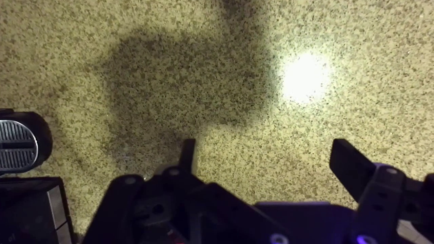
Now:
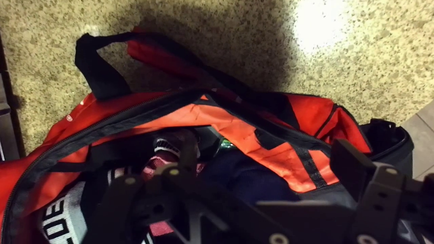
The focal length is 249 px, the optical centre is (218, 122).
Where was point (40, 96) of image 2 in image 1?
hidden
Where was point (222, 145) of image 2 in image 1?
out of view
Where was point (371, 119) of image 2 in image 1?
hidden
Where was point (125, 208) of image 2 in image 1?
on the gripper
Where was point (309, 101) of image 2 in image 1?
hidden
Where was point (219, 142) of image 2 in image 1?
out of view
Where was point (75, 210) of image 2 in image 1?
out of view
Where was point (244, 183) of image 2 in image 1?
out of view
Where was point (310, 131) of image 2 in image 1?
out of view
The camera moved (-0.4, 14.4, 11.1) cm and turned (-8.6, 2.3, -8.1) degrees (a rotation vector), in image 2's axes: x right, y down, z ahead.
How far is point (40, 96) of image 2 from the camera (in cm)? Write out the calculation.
In image 1: hidden, so can't triangulate
Depth by eye ≈ 39.0 cm
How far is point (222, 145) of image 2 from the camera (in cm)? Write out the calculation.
In image 1: out of view, so can't triangulate
Depth by eye ≈ 35.9 cm
